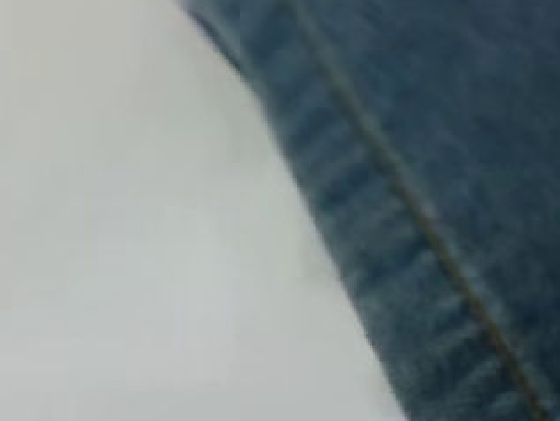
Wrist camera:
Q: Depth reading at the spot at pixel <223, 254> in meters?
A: The camera's distance to the spot at pixel <223, 254> comes out to 0.267 meters.
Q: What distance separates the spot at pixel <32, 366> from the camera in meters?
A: The spot at pixel <32, 366> has a depth from the camera of 0.284 meters.
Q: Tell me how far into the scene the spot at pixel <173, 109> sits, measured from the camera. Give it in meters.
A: The scene depth at the spot at pixel <173, 109> is 0.255 meters.
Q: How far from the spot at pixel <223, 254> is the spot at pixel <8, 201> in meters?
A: The direct distance between the spot at pixel <8, 201> and the spot at pixel <223, 254> works out to 0.055 meters.
